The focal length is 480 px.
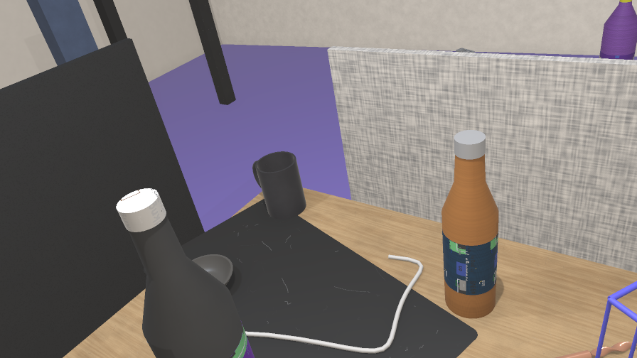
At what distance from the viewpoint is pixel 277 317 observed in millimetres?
628

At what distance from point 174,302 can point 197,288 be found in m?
0.019

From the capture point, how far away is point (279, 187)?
30.46 inches

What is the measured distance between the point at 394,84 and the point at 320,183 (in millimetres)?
1577

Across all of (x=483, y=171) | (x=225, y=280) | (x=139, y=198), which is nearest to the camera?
(x=139, y=198)

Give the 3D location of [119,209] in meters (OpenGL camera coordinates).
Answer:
(-0.139, -0.021, -0.338)

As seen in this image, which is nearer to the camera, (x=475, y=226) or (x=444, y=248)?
(x=475, y=226)

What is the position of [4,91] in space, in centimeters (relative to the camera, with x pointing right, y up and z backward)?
(-52.1, 14.6, -79.9)

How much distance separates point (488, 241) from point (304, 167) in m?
2.171

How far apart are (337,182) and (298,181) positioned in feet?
5.564

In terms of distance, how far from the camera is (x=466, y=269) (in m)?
0.536

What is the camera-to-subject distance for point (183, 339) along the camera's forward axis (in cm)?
37.2

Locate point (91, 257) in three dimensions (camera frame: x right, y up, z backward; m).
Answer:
(-0.465, -0.161, -0.985)

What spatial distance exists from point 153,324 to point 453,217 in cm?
31.3

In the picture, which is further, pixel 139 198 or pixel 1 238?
pixel 1 238

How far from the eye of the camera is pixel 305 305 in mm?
638

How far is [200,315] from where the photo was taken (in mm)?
375

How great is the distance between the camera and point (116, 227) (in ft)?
3.341

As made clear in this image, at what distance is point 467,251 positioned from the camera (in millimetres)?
521

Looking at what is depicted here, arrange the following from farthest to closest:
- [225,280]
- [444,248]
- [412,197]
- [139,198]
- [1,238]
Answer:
[412,197]
[1,238]
[225,280]
[444,248]
[139,198]

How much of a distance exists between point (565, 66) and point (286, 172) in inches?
18.28

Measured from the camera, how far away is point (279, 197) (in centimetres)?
78.4
